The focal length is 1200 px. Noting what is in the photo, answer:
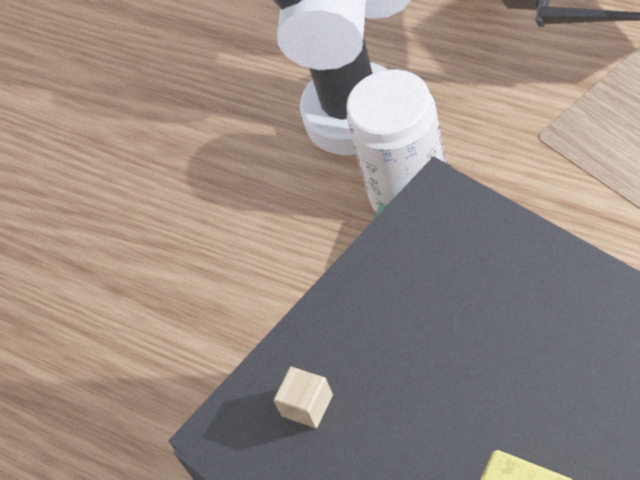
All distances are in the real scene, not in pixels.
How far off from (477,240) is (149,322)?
0.50m

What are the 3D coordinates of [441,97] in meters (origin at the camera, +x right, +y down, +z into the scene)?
(0.131, -0.154, 1.298)

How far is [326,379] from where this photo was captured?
0.77 meters

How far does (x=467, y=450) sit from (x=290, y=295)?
490mm

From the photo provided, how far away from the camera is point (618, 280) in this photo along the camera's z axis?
0.77 m

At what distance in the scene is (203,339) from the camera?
118.7 centimetres

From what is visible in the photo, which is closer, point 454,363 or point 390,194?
point 454,363

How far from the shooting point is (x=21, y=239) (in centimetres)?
130.8

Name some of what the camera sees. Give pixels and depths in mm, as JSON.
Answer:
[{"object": "cube", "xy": [303, 397], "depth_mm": 741}]

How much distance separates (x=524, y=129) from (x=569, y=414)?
22.57 inches

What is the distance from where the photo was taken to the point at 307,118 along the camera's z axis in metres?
1.27

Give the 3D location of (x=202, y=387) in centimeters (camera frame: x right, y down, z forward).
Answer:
(-11.3, 14.2, 115.7)

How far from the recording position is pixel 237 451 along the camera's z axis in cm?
75.7

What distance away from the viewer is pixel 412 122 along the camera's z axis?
1.10m

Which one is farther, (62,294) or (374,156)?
(62,294)

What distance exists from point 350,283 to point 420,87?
0.36 m

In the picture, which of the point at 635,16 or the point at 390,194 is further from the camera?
the point at 390,194

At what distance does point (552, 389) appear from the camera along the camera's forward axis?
737 millimetres
